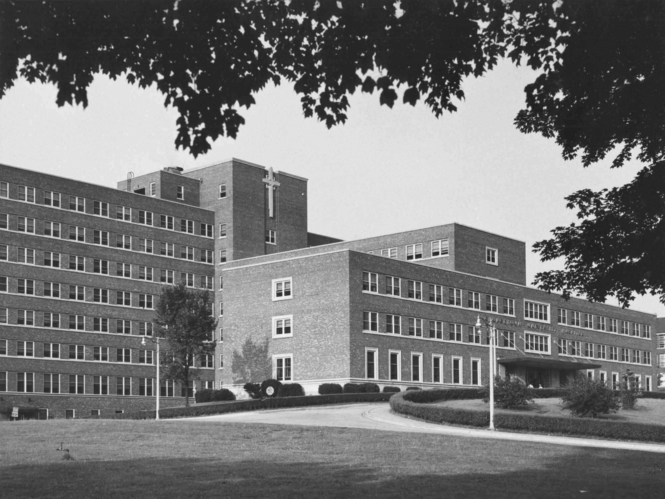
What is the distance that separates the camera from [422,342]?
250ft

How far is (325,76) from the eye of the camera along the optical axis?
51.5 ft

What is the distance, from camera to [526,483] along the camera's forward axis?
66.3 feet

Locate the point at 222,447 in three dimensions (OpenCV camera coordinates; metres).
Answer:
(-3.47, 6.23, 28.72)

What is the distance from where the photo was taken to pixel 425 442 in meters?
30.7

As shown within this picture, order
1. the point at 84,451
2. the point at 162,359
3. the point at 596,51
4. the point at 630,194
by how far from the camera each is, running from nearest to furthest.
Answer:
the point at 596,51 → the point at 630,194 → the point at 84,451 → the point at 162,359

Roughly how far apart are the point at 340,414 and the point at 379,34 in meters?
35.6

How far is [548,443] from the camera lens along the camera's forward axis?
32.1m

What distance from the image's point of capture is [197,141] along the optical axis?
14.8 meters

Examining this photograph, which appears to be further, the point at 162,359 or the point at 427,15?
the point at 162,359

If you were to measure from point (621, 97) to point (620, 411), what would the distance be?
3452 centimetres

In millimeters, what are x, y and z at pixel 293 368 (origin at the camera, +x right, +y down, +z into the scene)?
(-3128, 9438, 72375)

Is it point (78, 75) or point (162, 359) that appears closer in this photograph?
point (78, 75)

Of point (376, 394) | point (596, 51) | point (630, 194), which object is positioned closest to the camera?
point (596, 51)

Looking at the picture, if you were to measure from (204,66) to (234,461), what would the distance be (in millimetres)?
12460

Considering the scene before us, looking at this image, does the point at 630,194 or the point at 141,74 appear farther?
the point at 630,194

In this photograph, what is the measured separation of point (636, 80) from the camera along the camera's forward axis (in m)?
19.4

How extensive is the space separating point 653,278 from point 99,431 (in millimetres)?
21969

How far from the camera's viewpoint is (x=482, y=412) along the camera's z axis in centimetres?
4244

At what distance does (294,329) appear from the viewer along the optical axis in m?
72.9

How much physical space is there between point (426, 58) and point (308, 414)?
120 feet

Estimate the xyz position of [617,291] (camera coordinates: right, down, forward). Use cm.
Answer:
(695, 103, 2223)

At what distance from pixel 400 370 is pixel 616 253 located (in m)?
53.0
